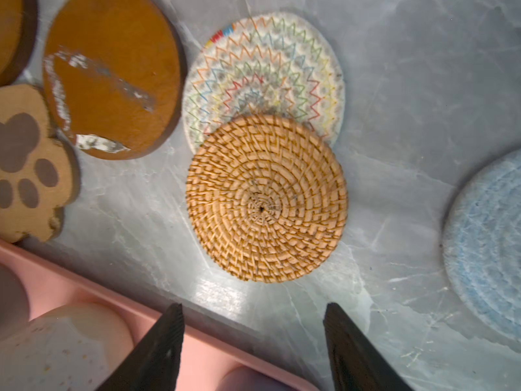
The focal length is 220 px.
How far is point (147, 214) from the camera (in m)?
0.17
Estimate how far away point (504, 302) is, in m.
0.13
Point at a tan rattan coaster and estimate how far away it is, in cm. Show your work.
Position in the image: (268, 193)
Edges: (266, 115), (266, 282)
Size in pixels = 282 - 115 = 167 px
Physical size ≈ 10.6 cm
Depth = focal length · physical size / size in pixels = 220 · 10.6 / 167 = 14.0 cm
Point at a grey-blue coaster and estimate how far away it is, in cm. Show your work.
Position in the image: (511, 225)
Edges: (510, 153), (510, 337)
Size in pixels = 337 - 153 = 184 px
Physical size ≈ 10.0 cm
Depth = focal length · physical size / size in pixels = 220 · 10.0 / 184 = 12.0 cm
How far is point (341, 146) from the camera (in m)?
0.14
